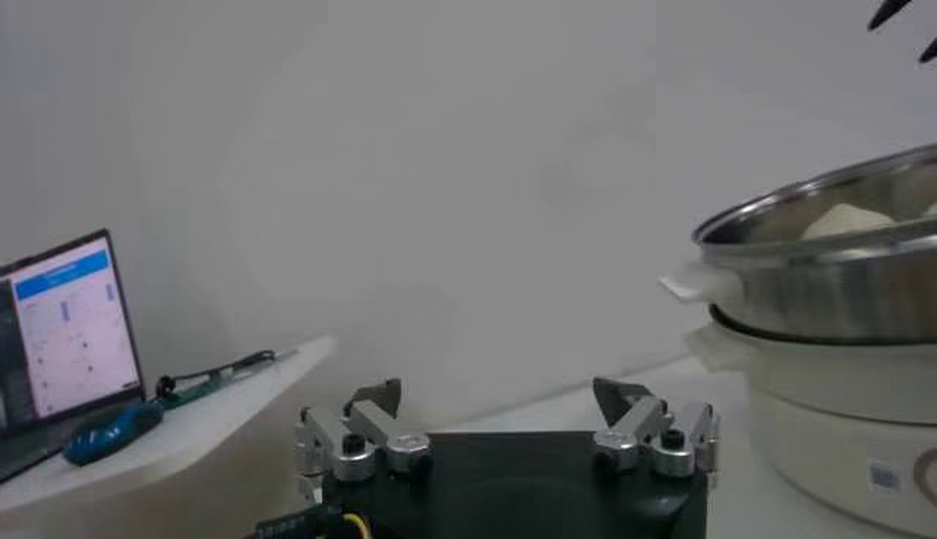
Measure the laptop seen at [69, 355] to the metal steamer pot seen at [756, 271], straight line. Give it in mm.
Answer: 861 millimetres.
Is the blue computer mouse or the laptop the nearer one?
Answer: The blue computer mouse.
